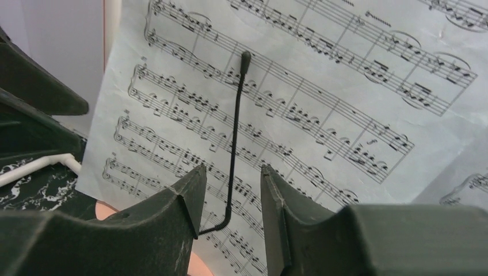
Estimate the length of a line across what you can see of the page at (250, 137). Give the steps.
Real span ≈ 26.1 cm
Edge pixels: (89, 137), (473, 137)
Apparent span = 473 − 89 = 384 px
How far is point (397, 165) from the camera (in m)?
0.150
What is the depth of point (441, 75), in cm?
13.1
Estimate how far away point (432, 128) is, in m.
0.139
